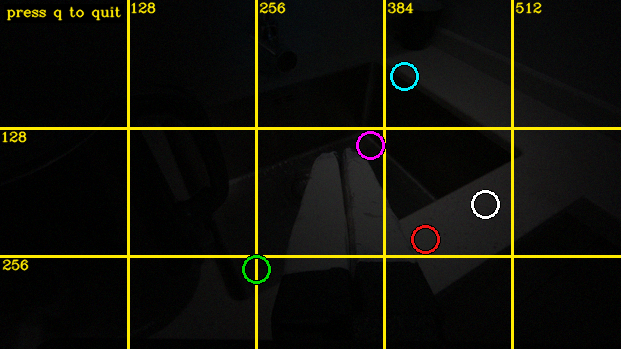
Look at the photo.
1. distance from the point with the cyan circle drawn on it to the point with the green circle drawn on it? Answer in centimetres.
52.1 centimetres
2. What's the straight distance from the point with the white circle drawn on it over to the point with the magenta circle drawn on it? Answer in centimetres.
43.9 centimetres
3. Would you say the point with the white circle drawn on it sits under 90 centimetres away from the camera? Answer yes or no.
Yes
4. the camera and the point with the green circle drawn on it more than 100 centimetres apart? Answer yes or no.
No
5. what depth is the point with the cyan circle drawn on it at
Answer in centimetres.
69.4 centimetres
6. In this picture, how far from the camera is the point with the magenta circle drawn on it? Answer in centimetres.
85.5 centimetres
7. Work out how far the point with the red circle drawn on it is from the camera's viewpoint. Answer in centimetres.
40.2 centimetres
